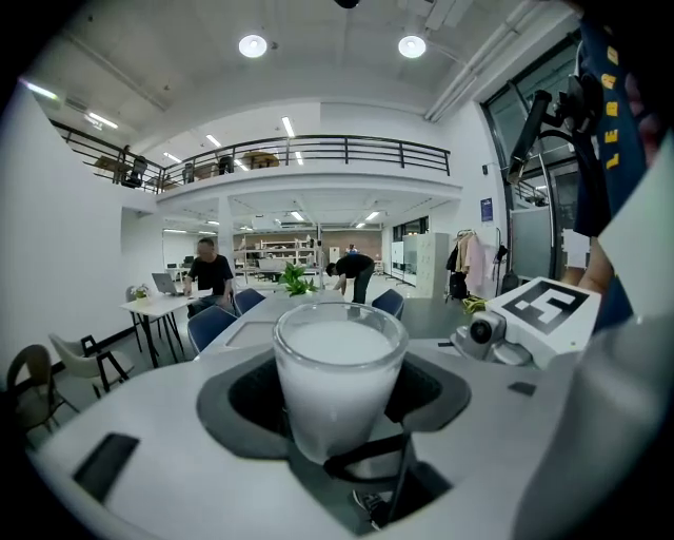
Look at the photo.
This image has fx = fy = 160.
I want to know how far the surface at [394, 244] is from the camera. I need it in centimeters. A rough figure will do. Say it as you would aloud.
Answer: six hundred eight centimetres
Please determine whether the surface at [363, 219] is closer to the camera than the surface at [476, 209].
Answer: no
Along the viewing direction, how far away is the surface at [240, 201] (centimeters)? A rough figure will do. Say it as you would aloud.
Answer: four hundred twelve centimetres
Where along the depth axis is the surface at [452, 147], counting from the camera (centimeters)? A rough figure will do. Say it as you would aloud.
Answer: two hundred ninety-seven centimetres
